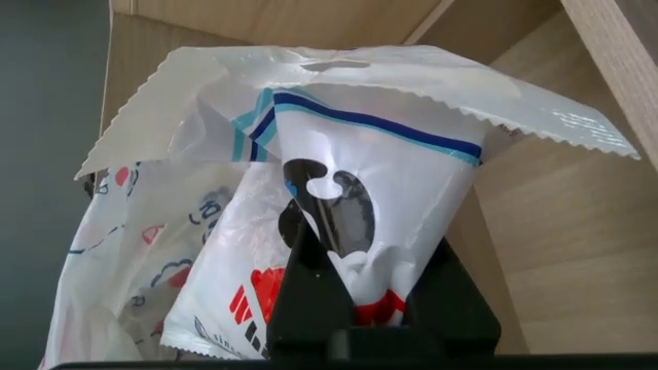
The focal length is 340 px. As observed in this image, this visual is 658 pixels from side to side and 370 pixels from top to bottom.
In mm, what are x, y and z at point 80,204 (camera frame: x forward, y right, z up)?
(851, -623, -49)

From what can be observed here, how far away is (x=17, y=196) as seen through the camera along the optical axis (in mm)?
793

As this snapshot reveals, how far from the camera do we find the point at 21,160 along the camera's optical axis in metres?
0.818

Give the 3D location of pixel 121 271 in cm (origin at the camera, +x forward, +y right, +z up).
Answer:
(18.8, -11.4, -4.9)

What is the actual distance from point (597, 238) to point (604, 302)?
0.069 meters

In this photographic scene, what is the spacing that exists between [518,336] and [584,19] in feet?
1.230

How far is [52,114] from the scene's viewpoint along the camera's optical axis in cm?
88.1

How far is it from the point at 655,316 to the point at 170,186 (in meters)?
0.453

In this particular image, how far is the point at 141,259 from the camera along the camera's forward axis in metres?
0.206

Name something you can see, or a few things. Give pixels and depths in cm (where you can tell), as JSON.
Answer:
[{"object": "bag", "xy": [134, 267], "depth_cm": 20.0}, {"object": "packet", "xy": [360, 163]}]

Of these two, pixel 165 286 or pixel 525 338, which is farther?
pixel 525 338

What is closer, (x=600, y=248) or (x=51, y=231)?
(x=600, y=248)

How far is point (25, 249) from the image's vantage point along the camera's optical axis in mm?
769

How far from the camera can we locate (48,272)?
77.6 cm

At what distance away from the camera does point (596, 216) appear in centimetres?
37.5

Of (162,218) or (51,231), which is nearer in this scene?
(162,218)

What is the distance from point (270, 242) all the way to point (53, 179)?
982 mm

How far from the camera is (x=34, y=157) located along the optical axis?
83.2cm
